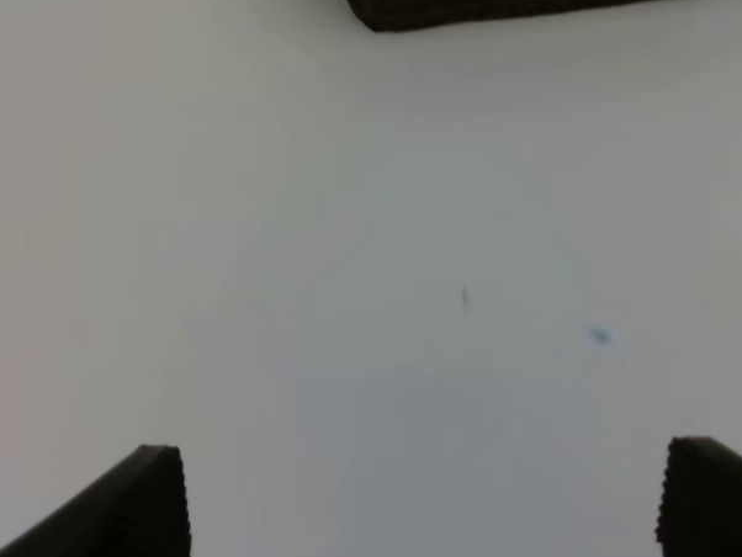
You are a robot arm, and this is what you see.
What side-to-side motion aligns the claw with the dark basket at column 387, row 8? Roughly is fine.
Left by 1 cm.
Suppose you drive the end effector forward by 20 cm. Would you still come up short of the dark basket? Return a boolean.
True
